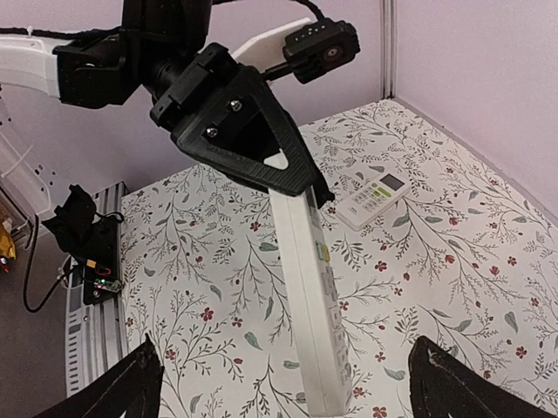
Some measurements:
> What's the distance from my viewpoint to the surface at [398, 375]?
288 mm, roughly.
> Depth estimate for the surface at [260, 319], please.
The camera is 369 mm from the surface at [260, 319].
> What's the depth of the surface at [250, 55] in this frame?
190 mm from the camera.
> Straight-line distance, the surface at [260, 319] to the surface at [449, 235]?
~304 mm
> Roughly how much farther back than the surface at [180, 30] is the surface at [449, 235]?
Around 213 mm deeper.
